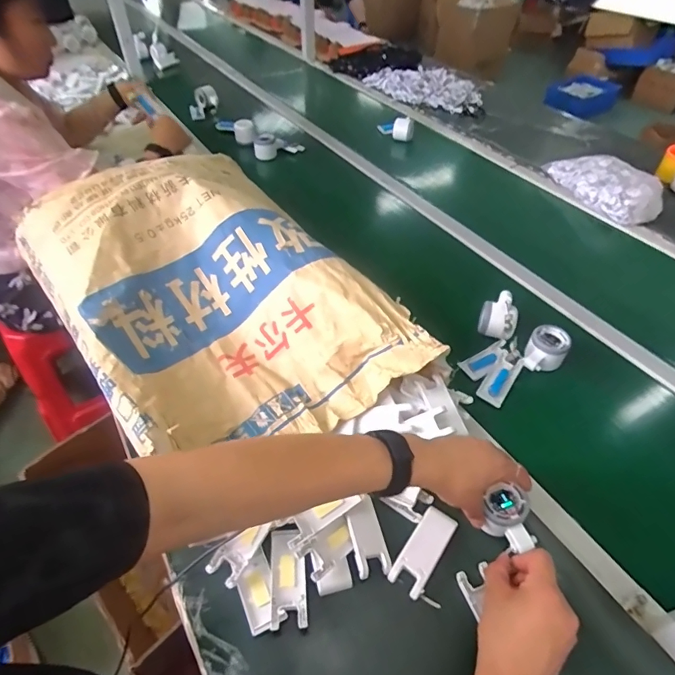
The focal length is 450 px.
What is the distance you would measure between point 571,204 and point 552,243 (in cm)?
12.5

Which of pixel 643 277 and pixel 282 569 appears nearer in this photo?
pixel 282 569

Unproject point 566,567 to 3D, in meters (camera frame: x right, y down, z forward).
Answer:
(0.268, 0.269, 0.531)

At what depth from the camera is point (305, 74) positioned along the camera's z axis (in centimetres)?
247.1

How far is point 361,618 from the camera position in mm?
499

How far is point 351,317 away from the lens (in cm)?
63.6

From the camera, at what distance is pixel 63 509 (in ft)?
0.922

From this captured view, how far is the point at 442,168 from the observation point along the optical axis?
1.553 metres

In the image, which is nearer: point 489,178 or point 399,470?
point 399,470

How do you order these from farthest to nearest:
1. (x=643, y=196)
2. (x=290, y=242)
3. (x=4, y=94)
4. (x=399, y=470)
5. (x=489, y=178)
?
1. (x=489, y=178)
2. (x=643, y=196)
3. (x=4, y=94)
4. (x=290, y=242)
5. (x=399, y=470)

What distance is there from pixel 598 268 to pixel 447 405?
31.67 inches

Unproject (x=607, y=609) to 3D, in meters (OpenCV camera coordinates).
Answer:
(0.304, 0.306, 0.510)

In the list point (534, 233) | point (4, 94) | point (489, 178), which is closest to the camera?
point (4, 94)

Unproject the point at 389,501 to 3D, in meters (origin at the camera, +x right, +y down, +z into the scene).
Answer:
(0.065, 0.206, 0.569)

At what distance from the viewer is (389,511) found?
561 mm

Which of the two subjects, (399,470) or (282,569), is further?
(282,569)

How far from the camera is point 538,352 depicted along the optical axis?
28.82 inches

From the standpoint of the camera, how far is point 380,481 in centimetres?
42.2

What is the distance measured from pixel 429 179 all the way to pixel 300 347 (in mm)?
1151

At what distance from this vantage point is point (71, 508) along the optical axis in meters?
0.284

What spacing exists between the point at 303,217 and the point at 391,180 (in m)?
0.484

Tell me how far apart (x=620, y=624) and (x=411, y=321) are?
424 mm

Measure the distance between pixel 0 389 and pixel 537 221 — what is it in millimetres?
2027
